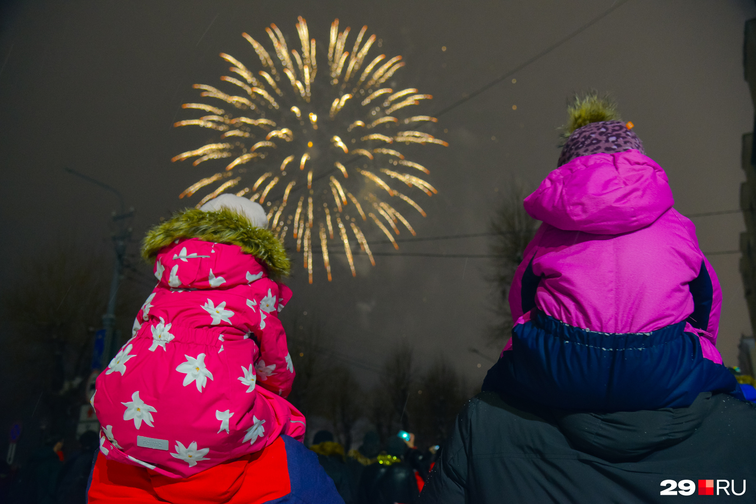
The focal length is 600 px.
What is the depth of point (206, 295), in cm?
144.8
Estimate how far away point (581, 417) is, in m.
1.083
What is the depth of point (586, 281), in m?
1.102
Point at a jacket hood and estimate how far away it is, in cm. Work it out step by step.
Location: (633, 430)
Endpoints: (567, 437), (707, 415)
Span in the image = √((707 - 567)² + (437 - 415)²) = 142 px
Physical span ≈ 24.9 cm
Distance = focal length × physical span / span in the image = 600 × 24.9 / 142 = 105.2 cm
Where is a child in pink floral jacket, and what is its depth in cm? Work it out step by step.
Location: (203, 347)
Endpoints: (171, 476), (240, 197)
Span in the image = √((240 - 171)² + (476 - 197)²) = 287 px
Physical span ≈ 66.8 cm
Distance = focal length × physical span / span in the image = 600 × 66.8 / 287 = 139.7 cm
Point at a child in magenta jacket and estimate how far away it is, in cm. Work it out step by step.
Location: (610, 288)
Endpoints: (601, 122), (619, 408)
Span in the image = √((619 - 601)² + (408 - 122)²) = 287 px
Physical span ≈ 52.5 cm
Distance = focal length × physical span / span in the image = 600 × 52.5 / 287 = 109.8 cm
